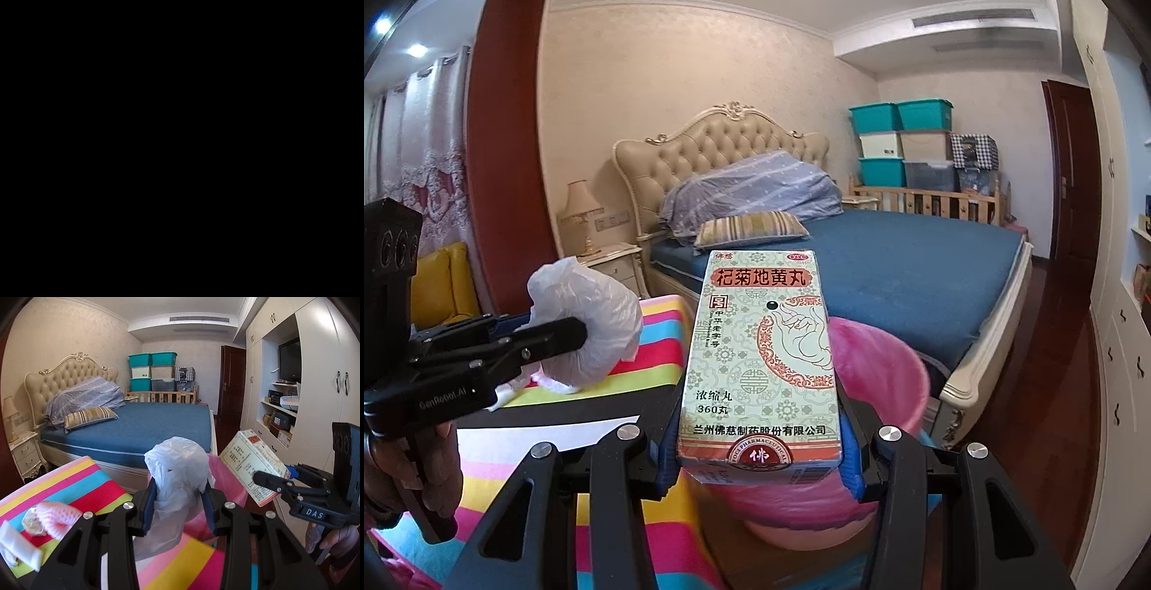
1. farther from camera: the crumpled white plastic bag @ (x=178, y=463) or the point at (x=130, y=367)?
point at (x=130, y=367)
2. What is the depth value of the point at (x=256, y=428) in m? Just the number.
1.81
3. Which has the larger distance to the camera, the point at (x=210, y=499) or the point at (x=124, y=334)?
point at (x=124, y=334)
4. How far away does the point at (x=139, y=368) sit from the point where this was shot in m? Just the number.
2.95
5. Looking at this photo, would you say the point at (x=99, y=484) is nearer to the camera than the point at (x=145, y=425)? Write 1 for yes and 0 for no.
1
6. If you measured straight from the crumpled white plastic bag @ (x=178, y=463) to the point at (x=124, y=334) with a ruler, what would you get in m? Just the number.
3.95
